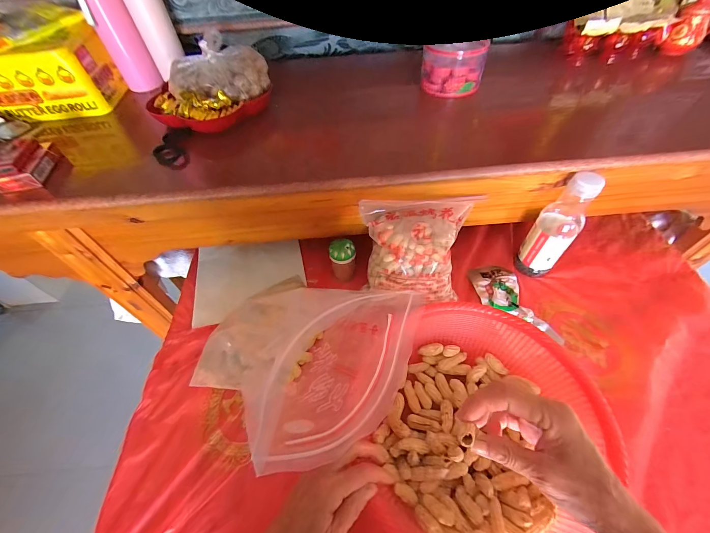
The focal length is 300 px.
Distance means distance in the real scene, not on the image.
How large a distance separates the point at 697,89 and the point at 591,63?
0.473m

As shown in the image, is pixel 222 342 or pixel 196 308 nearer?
pixel 222 342

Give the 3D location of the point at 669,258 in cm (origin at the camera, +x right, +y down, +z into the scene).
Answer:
(60.6, -1.5, 58.2)

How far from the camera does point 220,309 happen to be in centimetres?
54.2

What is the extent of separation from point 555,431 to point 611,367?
1.067ft

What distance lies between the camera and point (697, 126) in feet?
2.749

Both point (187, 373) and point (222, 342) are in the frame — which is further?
point (187, 373)

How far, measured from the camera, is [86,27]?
0.524 metres

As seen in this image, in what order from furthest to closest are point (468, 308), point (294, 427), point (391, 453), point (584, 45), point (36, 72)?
1. point (584, 45)
2. point (36, 72)
3. point (468, 308)
4. point (391, 453)
5. point (294, 427)

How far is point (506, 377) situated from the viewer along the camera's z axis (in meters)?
0.429

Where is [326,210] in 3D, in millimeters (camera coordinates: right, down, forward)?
(-48, -94, 509)

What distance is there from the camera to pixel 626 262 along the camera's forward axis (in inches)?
22.15

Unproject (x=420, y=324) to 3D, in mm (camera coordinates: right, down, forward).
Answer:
(96, 84, 439)

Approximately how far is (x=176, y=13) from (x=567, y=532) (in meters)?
1.015

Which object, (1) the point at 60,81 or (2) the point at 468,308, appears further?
(1) the point at 60,81

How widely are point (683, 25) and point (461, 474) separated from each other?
36.90 inches

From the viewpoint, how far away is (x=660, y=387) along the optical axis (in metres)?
0.436

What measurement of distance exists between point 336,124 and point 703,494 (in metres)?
0.995

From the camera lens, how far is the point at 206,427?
43.7 centimetres

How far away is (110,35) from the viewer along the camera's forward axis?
1.792ft

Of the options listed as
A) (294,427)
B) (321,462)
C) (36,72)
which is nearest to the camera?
(321,462)

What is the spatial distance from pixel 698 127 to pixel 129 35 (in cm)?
139.6

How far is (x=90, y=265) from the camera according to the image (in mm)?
542
